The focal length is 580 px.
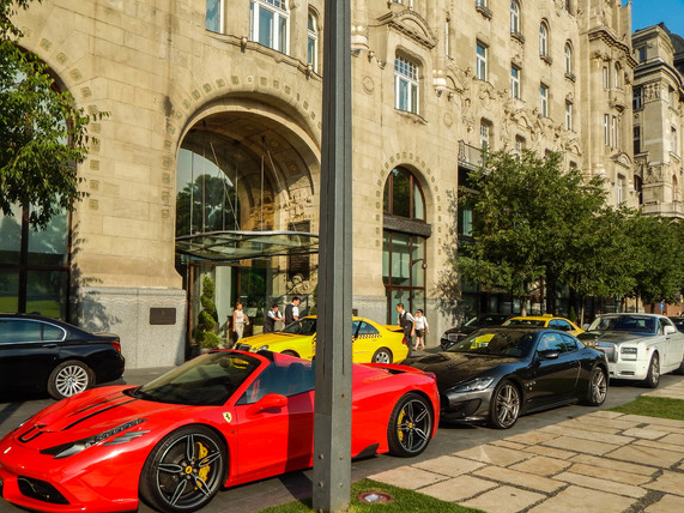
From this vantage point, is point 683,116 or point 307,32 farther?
point 683,116

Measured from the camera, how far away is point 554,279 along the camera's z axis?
24.2 m

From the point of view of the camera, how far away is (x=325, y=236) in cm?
498

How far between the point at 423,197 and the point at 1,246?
1651 centimetres

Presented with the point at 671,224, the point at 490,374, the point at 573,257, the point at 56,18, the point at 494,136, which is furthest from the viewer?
the point at 671,224

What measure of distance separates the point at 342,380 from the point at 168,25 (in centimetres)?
1402

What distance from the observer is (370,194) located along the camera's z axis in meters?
21.9

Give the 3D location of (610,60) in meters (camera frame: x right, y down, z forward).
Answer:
(18.89, -13.79, 41.56)

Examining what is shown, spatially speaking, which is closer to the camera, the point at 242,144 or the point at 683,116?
the point at 242,144

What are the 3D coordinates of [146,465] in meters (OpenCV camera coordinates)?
(-1.56, 1.67, 4.64)

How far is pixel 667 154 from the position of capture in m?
54.6

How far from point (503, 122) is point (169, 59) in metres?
20.1

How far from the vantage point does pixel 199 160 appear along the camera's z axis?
66.4 ft

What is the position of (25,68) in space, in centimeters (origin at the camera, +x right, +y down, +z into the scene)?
(-465, -275, 852)

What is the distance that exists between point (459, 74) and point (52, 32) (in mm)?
18644

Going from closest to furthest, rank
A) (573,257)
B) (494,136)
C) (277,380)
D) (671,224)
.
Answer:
(277,380)
(573,257)
(494,136)
(671,224)

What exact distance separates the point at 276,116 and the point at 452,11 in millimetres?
12789

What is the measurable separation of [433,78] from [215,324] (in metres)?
14.4

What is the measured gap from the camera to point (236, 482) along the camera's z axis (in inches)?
207

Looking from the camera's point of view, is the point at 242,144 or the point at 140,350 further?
the point at 242,144

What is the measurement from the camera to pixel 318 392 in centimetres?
492

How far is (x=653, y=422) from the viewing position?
9.02 metres

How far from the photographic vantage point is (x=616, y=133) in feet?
140
